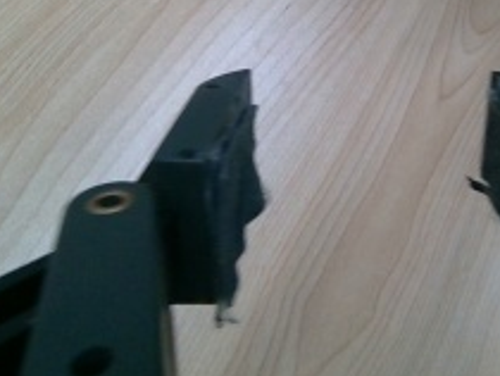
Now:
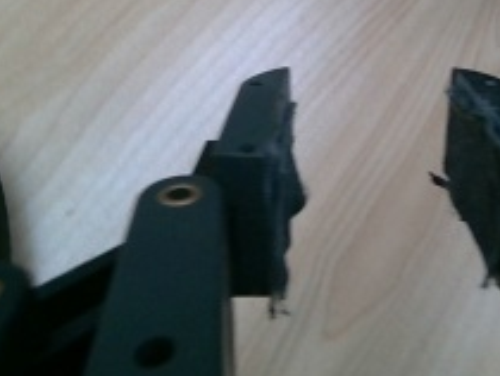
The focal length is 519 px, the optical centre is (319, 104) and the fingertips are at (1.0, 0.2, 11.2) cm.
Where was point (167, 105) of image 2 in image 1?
[116, 149]
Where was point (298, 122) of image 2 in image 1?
[258, 152]
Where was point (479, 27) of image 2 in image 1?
[444, 34]
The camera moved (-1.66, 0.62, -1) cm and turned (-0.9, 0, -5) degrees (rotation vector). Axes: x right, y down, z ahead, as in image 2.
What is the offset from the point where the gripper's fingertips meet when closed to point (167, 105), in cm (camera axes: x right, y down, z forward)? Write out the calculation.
Match in image 1: (116, 149)
Lens distortion: small
Without the rotation = (116, 149) rotated by (0.9, 0, 5) degrees = (113, 123)
Disparity in x = 113 - 167 = -54 px
Pixels from centre = 113 - 319 = -206 px
Depth = (focal length * move right - pixels from centre * move ahead) / disparity = (519 * (-1.66) - (-206) * (-1)) / (-54) = (-861.54 - 206) / (-54) = -1067.54 / (-54) = 19.8 cm
Right of the camera = (x - centre x) * depth / focal length = (167 - 319) * 19.8 / 519 = -5.8 cm
Down from the camera = (y - centre y) * depth / focal length = (105 - 104) * 19.8 / 519 = 0.0 cm
From the fingertips = (right, down, depth) - fingertips = (-5.8, 0.0, 19.8) - (1.0, 0.2, 11.2) = (-6.8, -0.2, 8.6) cm
Is that point where the fingertips would close? no
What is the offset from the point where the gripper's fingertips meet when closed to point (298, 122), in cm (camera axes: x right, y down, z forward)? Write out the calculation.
Match in image 1: (258, 152)
Lens distortion: small
Without the rotation = (258, 152) rotated by (0.9, 0, 5) degrees = (254, 138)
Disparity in x = 254 - 298 = -44 px
Pixels from centre = 254 - 319 = -65 px
Depth = (focal length * move right - pixels from centre * move ahead) / disparity = (519 * (-1.66) - (-65) * (-1)) / (-44) = (-861.54 - 65) / (-44) = -926.54 / (-44) = 21.1 cm
Right of the camera = (x - centre x) * depth / focal length = (298 - 319) * 21.1 / 519 = -0.9 cm
Down from the camera = (y - centre y) * depth / focal length = (122 - 104) * 21.1 / 519 = 0.7 cm
From the fingertips = (right, down, depth) - fingertips = (-0.9, 0.7, 21.1) - (1.0, 0.2, 11.2) = (-1.9, 0.5, 9.9) cm
Is that point where the fingertips would close? no
